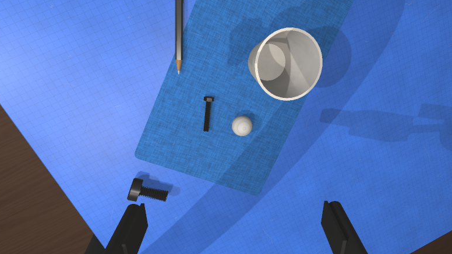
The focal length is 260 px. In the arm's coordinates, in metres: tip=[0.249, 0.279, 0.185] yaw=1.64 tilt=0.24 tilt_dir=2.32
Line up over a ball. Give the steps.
Ball: pixel (242, 125)
Going straight down, the gripper lands at: (203, 117)
Gap right in the picture: about 0.050 m
Gap up in the picture: about -0.006 m
Picture right, in the arm's axes = (cos(yaw), sin(yaw)) = (cos(1.64), sin(1.64)) = (-0.069, 0.998)
Picture up, in the arm's axes = (-sin(yaw), cos(yaw)) = (-0.998, -0.069)
Move = gap right * picture right + gap up * picture up = 0.050 * (-0.069, 0.998) + (-0.006) * (-0.998, -0.069) = (0.003, 0.050) m
Target = tip + move = (0.249, 0.279) + (0.003, 0.050) = (0.252, 0.329) m
Distance to move = sqrt(0.003^2 + 0.050^2) = 0.050 m
Lined up to begin with (within 0.02 m)? 0.050 >= 0.02, so no
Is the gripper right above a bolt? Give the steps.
Bolt: pixel (207, 112)
Going straight down, the gripper lands at: (203, 117)
Gap right in the picture: about 0.005 m
Gap up in the picture: about 0.011 m
Picture right, in the arm's axes = (cos(yaw), sin(yaw)) = (cos(1.64), sin(1.64)) = (-0.069, 0.998)
Picture up, in the arm's axes = (-sin(yaw), cos(yaw)) = (-0.998, -0.069)
Move = gap right * picture right + gap up * picture up = 0.005 * (-0.069, 0.998) + 0.011 * (-0.998, -0.069) = (-0.011, 0.004) m
Target = tip + move = (0.249, 0.279) + (-0.011, 0.004) = (0.238, 0.283) m
Distance to move = sqrt((-0.011)^2 + 0.004^2) = 0.012 m
Lined up (within 0.02 m)? 0.012 < 0.02, so yes
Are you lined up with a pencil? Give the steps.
Pencil: pixel (179, 28)
Going straight down, the gripper lands at: (203, 117)
Gap right in the picture: about -0.028 m
Gap up in the picture: about 0.121 m
Picture right, in the arm's axes = (cos(yaw), sin(yaw)) = (cos(1.64), sin(1.64)) = (-0.069, 0.998)
Picture up, in the arm's axes = (-sin(yaw), cos(yaw)) = (-0.998, -0.069)
Move = gap right * picture right + gap up * picture up = -0.028 * (-0.069, 0.998) + 0.121 * (-0.998, -0.069) = (-0.119, -0.036) m
Target = tip + move = (0.249, 0.279) + (-0.119, -0.036) = (0.130, 0.243) m
Distance to move = sqrt((-0.119)^2 + (-0.036)^2) = 0.124 m
Lined up (within 0.02 m)? 0.124 >= 0.02, so no
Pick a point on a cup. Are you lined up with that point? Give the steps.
Cup: pixel (286, 63)
Going straight down, the gripper lands at: (203, 117)
Gap right in the picture: about 0.120 m
Gap up in the picture: about 0.075 m
Picture right, in the arm's axes = (cos(yaw), sin(yaw)) = (cos(1.64), sin(1.64)) = (-0.069, 0.998)
Picture up, in the arm's axes = (-sin(yaw), cos(yaw)) = (-0.998, -0.069)
Move = gap right * picture right + gap up * picture up = 0.120 * (-0.069, 0.998) + 0.075 * (-0.998, -0.069) = (-0.083, 0.115) m
Target = tip + move = (0.249, 0.279) + (-0.083, 0.115) = (0.166, 0.394) m
Distance to move = sqrt((-0.083)^2 + 0.115^2) = 0.142 m
Lined up (within 0.02 m)? 0.142 >= 0.02, so no
